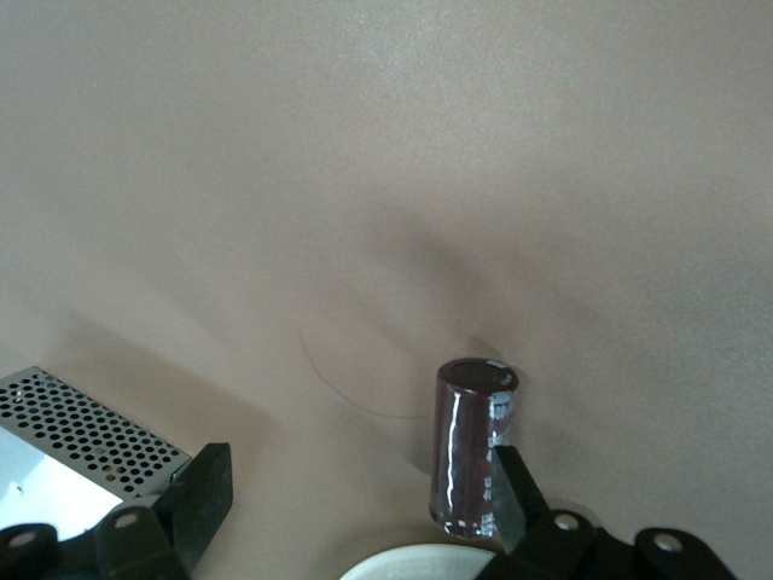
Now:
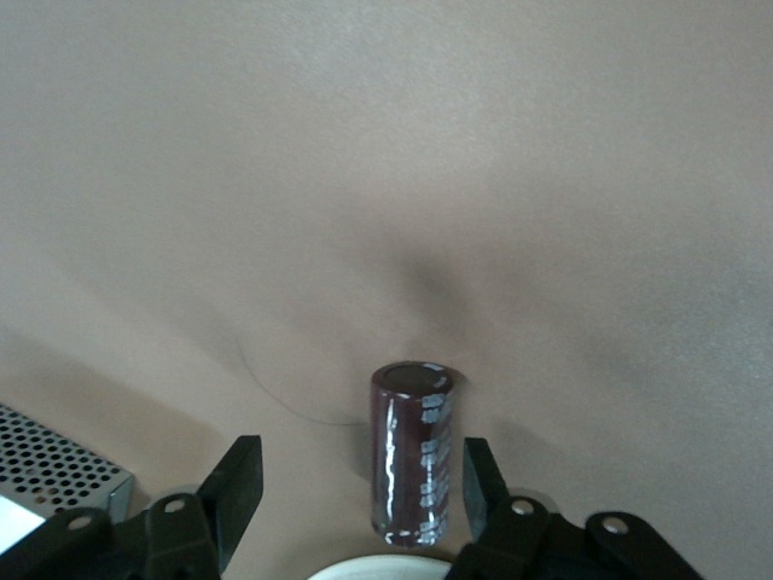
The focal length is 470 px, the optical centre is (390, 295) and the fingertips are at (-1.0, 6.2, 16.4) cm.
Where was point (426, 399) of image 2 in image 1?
[495, 396]
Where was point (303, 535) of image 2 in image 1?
[357, 522]
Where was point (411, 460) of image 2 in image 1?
[476, 454]
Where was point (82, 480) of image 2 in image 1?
[146, 460]
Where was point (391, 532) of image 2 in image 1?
[450, 522]
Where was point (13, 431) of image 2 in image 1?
[81, 412]
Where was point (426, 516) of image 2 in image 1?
[488, 509]
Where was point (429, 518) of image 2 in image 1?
[490, 512]
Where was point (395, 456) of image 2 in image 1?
[460, 449]
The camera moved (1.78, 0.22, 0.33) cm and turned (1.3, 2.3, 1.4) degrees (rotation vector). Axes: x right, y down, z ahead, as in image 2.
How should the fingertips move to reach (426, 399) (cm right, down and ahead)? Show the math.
Same point in image 1: (495, 396)
Lens distortion: small
Without the rotation = (495, 396) rotated by (-1.3, -2.3, -1.4) degrees = (478, 404)
Shift in x = 478 - 426 = 52 px
Pixels from centre = 478 - 390 = 88 px
Depth = (focal length · move right - pixels from centre · move ahead) / shift = (470 · 1.78 - 88 · 0.33) / 52 = (836.6 - 29.04) / 52 = 807.56 / 52 = 15.5 cm
Right of the camera = (x - centre x) · depth / focal length = (426 - 390) · 15.5 / 470 = 1.2 cm
Down from the camera = (y - centre y) · depth / focal length = (399 - 295) · 15.5 / 470 = 3.4 cm
Offset = (right, down, depth) - fingertips = (1.2, 3.4, 15.5) - (-1.0, 6.2, 16.4) = (2.2, -2.8, -0.9) cm
Is that point where the fingertips would close? no
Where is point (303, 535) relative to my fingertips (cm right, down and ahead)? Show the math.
Same point in image 1: (357, 522)
Lens distortion: small
Without the rotation = (357, 522) rotated by (-1.3, -2.3, -1.4) degrees = (343, 537)
Shift in x = 343 - 303 = 40 px
Pixels from centre = 343 - 390 = -47 px
Depth = (focal length · move right - pixels from centre · move ahead) / shift = (470 · 1.78 - (-47) · 0.33) / 40 = (836.6 - (-15.51)) / 40 = 852.11 / 40 = 21.3 cm
Right of the camera = (x - centre x) · depth / focal length = (303 - 390) · 21.3 / 470 = -3.9 cm
Down from the camera = (y - centre y) · depth / focal length = (535 - 295) · 21.3 / 470 = 10.9 cm
Offset = (right, down, depth) - fingertips = (-3.9, 10.9, 21.3) - (-1.0, 6.2, 16.4) = (-2.9, 4.7, 4.9) cm
Is that point where the fingertips would close? no
